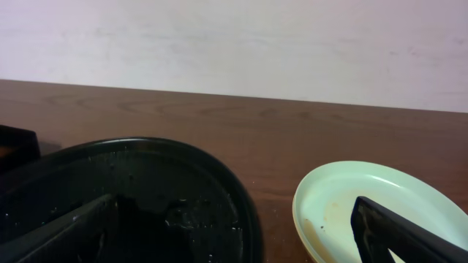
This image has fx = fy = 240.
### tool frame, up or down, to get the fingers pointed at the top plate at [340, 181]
down

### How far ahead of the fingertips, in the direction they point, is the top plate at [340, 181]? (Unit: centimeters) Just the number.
20.0

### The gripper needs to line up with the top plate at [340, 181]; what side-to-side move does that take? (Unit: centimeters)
15.0 right

